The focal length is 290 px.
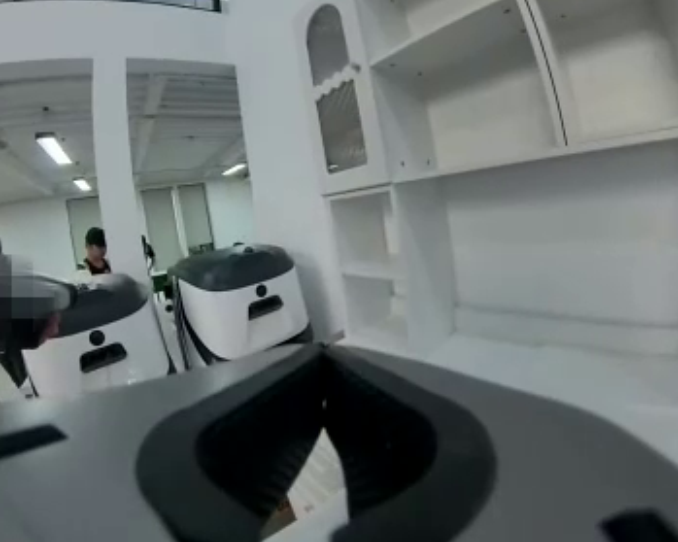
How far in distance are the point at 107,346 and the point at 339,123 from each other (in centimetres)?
107.0

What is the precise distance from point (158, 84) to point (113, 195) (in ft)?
3.592

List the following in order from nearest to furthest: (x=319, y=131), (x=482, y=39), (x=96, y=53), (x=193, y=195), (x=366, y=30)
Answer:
(x=482, y=39) < (x=366, y=30) < (x=319, y=131) < (x=96, y=53) < (x=193, y=195)

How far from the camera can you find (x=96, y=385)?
847 mm

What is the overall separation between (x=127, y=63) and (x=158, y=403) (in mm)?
2192

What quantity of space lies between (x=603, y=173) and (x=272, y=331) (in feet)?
4.152

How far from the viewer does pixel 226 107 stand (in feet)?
8.246

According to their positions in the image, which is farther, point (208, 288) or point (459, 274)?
point (208, 288)

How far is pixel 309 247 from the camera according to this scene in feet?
4.852

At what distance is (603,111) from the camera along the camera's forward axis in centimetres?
46.4

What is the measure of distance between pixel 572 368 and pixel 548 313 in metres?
0.169

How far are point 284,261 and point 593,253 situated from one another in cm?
115.0

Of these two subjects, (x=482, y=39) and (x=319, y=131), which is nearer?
(x=482, y=39)

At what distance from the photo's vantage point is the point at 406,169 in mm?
740

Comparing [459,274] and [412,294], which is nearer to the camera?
[412,294]

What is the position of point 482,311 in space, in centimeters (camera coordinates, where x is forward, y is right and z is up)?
(87.0, 44.1, -13.7)

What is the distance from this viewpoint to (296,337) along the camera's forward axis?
1374 millimetres

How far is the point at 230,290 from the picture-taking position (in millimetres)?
1150

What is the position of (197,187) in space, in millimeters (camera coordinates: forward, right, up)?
(4247, -2268, 1262)

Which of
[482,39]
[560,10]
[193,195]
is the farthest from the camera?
[193,195]

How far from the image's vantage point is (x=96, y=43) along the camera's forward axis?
1.093 m

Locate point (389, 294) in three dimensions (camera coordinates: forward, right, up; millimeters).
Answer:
(1142, 194, -93)

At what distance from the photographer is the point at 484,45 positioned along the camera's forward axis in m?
0.558
